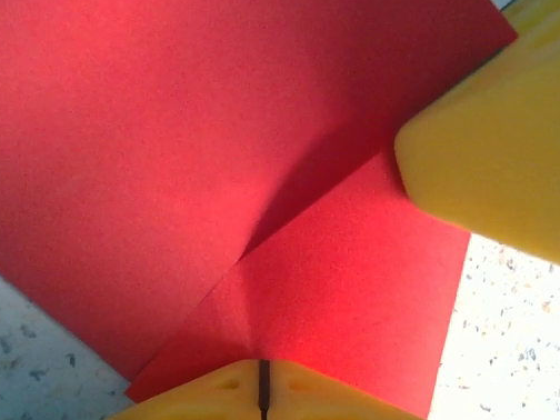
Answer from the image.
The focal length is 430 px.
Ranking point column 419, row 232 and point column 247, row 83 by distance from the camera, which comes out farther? point column 419, row 232
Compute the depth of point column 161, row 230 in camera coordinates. 8.1 cm
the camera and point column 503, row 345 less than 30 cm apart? yes
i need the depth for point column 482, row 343 13.5 cm
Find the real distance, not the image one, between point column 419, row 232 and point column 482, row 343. 5.3 cm
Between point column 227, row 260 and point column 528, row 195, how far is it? 5.3 cm
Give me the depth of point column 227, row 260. 8.7 cm
